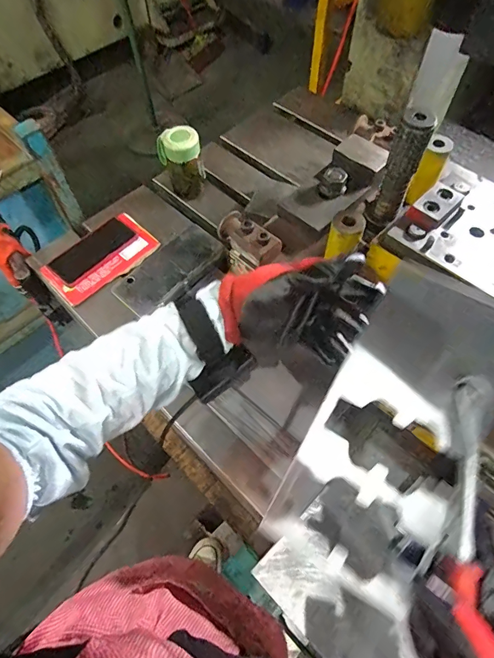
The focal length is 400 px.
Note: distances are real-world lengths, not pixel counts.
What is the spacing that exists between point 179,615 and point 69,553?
1.250 m

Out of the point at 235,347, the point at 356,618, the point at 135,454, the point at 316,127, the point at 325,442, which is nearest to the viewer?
the point at 325,442

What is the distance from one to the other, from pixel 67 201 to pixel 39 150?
0.144 metres

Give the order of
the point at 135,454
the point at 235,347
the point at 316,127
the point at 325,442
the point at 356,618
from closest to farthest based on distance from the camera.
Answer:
the point at 325,442 → the point at 235,347 → the point at 356,618 → the point at 316,127 → the point at 135,454

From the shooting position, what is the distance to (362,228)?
1.554ft

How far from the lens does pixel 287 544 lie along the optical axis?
50.9 centimetres

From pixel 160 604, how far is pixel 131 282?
39.6 centimetres

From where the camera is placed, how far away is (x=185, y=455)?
4.302ft

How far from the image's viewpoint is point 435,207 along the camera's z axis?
19.19 inches

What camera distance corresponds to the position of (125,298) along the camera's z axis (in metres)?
0.561

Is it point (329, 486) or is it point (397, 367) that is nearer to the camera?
point (397, 367)

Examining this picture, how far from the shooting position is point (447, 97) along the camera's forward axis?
1014 mm

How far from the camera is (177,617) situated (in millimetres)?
413

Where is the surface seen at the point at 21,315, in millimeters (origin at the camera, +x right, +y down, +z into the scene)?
(-675, -40, 1183)

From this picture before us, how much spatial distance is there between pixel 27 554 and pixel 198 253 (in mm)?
1426

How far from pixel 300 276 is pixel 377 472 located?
171 mm

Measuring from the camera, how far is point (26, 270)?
754 mm

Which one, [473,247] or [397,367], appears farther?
[473,247]

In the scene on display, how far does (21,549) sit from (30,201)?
1.224 metres

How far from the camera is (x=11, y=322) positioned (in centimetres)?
117.3

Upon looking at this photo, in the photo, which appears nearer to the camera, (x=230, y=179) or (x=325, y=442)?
(x=325, y=442)

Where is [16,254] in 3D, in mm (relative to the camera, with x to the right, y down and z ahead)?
(-450, -145, 770)

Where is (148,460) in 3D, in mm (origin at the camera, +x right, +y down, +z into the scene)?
(-396, 528, 1592)
